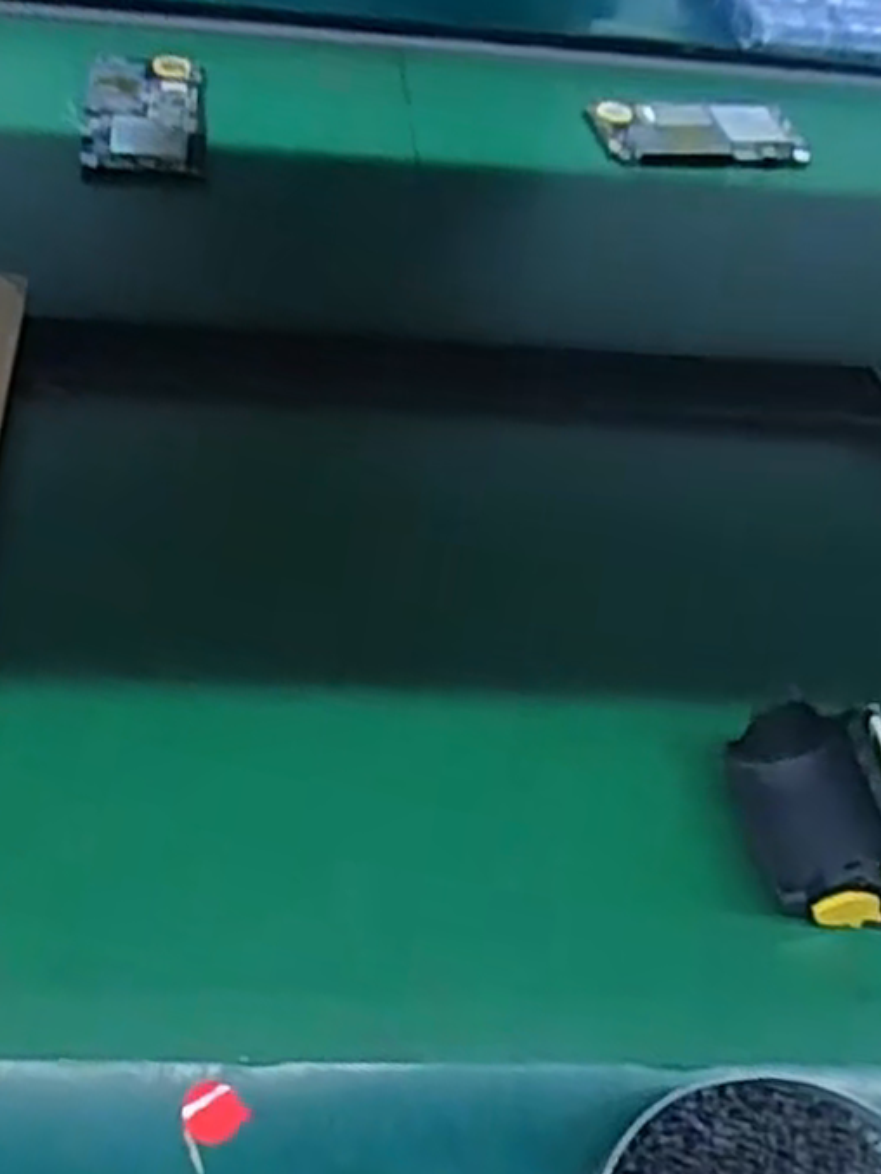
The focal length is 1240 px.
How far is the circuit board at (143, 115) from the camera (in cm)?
67.9
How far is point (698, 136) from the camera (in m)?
0.73
